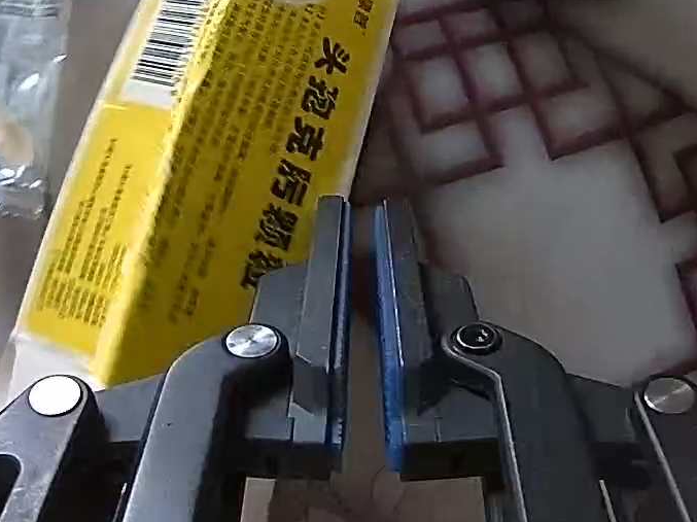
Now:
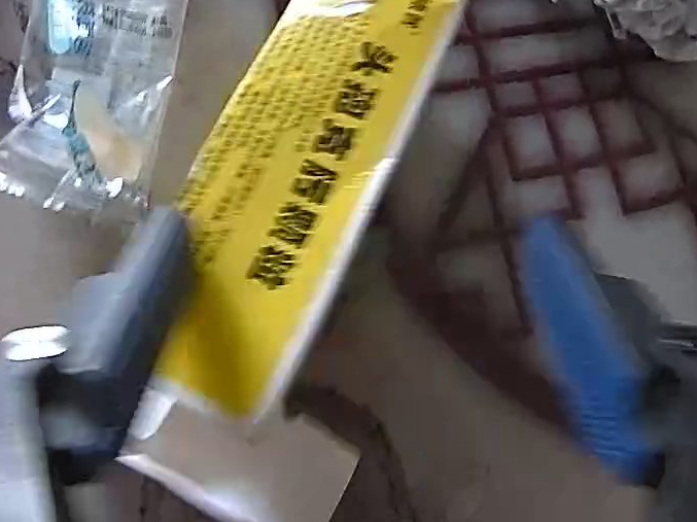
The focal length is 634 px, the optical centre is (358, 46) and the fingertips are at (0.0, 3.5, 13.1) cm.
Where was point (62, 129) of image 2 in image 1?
out of view
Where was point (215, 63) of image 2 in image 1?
[105, 36]
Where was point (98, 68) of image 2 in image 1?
out of view
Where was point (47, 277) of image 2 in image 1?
out of view
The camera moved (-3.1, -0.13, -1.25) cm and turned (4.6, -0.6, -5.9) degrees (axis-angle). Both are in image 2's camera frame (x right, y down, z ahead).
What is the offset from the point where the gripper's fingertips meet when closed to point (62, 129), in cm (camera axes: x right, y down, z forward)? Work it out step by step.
Match in image 1: out of view, so can't triangulate
Depth ≈ 17.5 cm
Right of the camera ≈ -8.9 cm
Down from the camera ≈ 2.5 cm
Offset = (right, down, depth) - fingertips = (-8.9, 2.5, 17.5) - (0.0, 3.5, 13.1) = (-8.9, -1.0, 4.4) cm
Between the fingers? no
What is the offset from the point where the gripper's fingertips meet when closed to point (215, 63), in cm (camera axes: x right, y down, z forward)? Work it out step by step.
Match in image 1: (105, 36)
Lens distortion: too large to triangulate
Depth ≈ 19.9 cm
Right of the camera = (x - centre x) × depth / focal length = (215 - 358) × 19.9 / 634 = -4.5 cm
Down from the camera = (y - centre y) × depth / focal length = (63 - 46) × 19.9 / 634 = 0.5 cm
Offset = (right, down, depth) - fingertips = (-4.5, 0.5, 19.9) - (0.0, 3.5, 13.1) = (-4.5, -3.0, 6.8) cm
Between the fingers? no
